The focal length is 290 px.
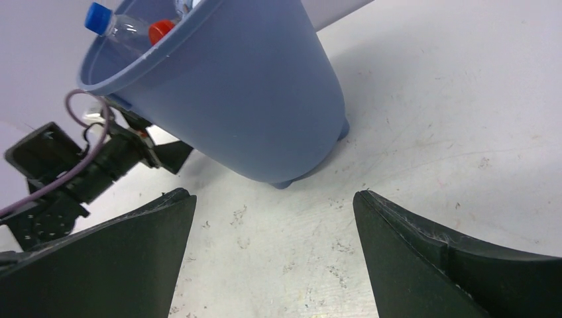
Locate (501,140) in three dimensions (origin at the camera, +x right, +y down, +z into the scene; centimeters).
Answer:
(24.1, -1.9, 30.9)

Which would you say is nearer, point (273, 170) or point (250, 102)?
point (250, 102)

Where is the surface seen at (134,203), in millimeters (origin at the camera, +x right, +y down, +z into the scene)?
(-321, 99, 638)

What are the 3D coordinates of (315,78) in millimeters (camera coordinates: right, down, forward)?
(41, -88, 316)

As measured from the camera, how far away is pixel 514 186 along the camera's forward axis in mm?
283

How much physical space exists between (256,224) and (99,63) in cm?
28.8

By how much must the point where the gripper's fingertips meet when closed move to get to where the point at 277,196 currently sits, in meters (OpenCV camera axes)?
(0.001, 0.039, 0.287)

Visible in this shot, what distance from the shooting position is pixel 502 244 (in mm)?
266

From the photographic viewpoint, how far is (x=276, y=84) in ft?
0.900

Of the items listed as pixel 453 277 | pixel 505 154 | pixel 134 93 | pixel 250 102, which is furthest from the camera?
pixel 505 154

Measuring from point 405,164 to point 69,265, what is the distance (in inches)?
13.99

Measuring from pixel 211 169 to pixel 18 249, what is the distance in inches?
11.52

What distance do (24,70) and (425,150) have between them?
2.677 ft

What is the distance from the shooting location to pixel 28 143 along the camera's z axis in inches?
14.33

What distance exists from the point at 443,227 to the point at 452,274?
1.12 inches

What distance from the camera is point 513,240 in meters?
0.263

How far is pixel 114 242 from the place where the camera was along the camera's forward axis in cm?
7.8

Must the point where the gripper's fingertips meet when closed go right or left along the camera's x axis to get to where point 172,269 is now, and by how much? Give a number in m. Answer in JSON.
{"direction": "left", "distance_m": 0.042}

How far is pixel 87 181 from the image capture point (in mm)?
414

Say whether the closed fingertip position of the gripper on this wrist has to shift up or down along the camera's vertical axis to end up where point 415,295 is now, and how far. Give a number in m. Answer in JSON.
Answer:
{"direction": "down", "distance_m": 0.023}

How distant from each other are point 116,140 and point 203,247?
21.5 cm

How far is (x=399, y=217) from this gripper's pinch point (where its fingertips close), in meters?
0.067

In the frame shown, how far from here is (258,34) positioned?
23.9cm

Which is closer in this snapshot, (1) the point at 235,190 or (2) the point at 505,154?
(2) the point at 505,154

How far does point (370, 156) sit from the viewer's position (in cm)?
38.4

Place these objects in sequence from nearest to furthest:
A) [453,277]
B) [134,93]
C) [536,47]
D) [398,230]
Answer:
[453,277] < [398,230] < [134,93] < [536,47]

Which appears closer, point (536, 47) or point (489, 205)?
point (489, 205)
